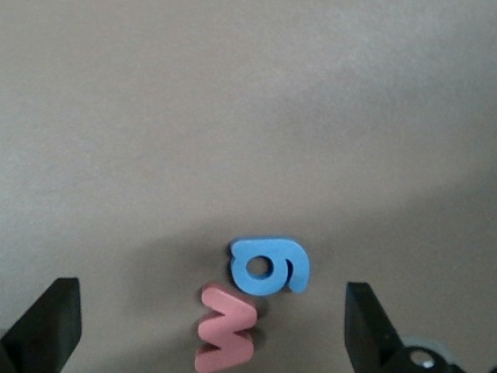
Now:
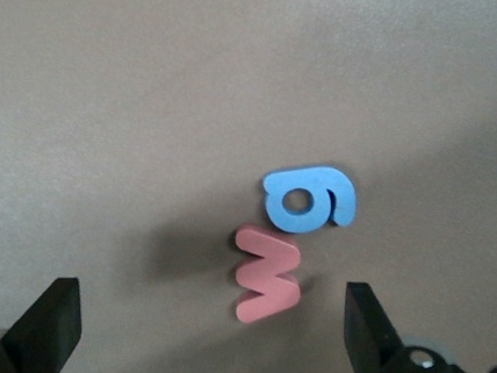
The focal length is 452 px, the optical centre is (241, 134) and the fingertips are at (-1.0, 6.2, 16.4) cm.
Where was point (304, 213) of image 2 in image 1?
[264, 278]
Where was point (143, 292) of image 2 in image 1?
[113, 334]
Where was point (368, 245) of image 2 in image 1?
[317, 312]
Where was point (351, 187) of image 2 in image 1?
[306, 259]
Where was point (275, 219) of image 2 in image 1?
[238, 281]
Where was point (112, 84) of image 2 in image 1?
[106, 146]
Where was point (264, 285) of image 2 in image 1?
[221, 340]
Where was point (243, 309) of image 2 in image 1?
[200, 361]
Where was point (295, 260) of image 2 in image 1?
[252, 320]
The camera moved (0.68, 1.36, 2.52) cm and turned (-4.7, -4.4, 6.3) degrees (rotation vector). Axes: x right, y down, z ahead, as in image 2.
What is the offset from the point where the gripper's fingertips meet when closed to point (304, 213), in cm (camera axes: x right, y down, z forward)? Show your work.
Same point in image 1: (264, 278)
Lens distortion: small
Corrected for the turn = (264, 278) rotated by (4.7, 4.4, -6.3) degrees = (312, 234)
Disparity in y = 234 - 213 = 21 px
Pixels from centre = 234 - 134 = 100 px
Depth = (focal length * move down - pixels from centre * move ahead) / disparity = (452 * 1.36 - 100 * 2.52) / 21 = (614.72 - 252) / 21 = 362.72 / 21 = 17.3 cm
Right of the camera = (x - centre x) * depth / focal length = (304 - 241) * 17.3 / 452 = 2.4 cm
Down from the camera = (y - centre y) * depth / focal length = (213 - 134) * 17.3 / 452 = 3.0 cm
Offset = (right, down, depth) - fingertips = (2.4, 3.0, 17.3) - (-1.0, 6.2, 16.4) = (3.4, -3.2, 0.9) cm
Is that point where the fingertips would close? no
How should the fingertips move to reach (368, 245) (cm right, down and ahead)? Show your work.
Same point in image 1: (317, 312)
Lens distortion: small
Corrected for the turn = (317, 312) rotated by (4.7, 4.4, -6.3) degrees = (368, 262)
Disparity in y = 262 - 245 = 17 px
Pixels from centre = 262 - 134 = 128 px
Depth = (focal length * move down - pixels from centre * move ahead) / disparity = (452 * 1.36 - 128 * 2.52) / 17 = (614.72 - 322.56) / 17 = 292.16 / 17 = 17.2 cm
Right of the camera = (x - centre x) * depth / focal length = (368 - 241) * 17.2 / 452 = 4.8 cm
Down from the camera = (y - centre y) * depth / focal length = (245 - 134) * 17.2 / 452 = 4.2 cm
Offset = (right, down, depth) - fingertips = (4.8, 4.2, 17.2) - (-1.0, 6.2, 16.4) = (5.8, -2.0, 0.8) cm
Is that point where the fingertips would close? no
